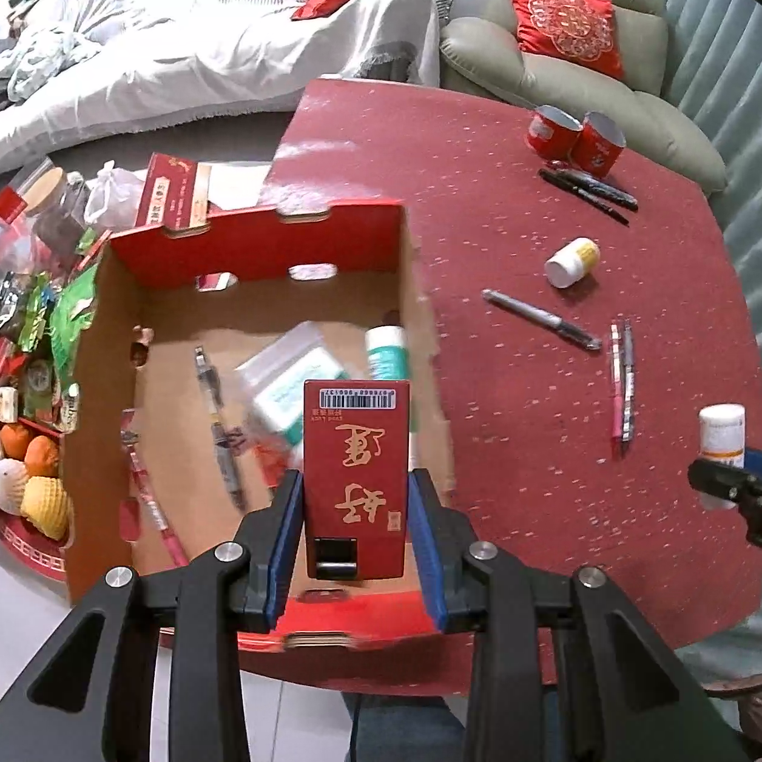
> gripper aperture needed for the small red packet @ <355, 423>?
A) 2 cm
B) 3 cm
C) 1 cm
B)
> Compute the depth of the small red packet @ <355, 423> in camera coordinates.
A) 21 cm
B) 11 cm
B)
